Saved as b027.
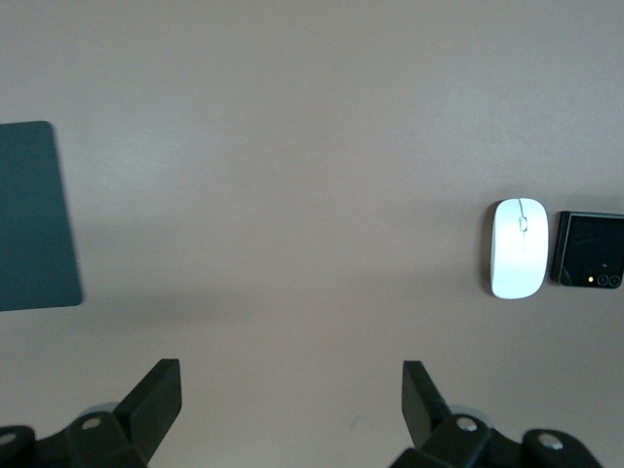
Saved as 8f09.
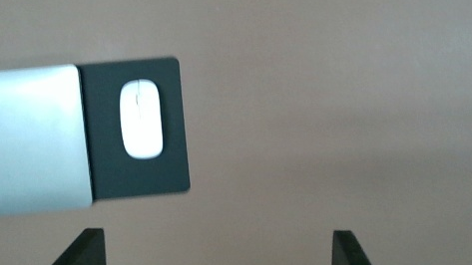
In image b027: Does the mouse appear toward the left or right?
right
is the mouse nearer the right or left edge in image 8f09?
left
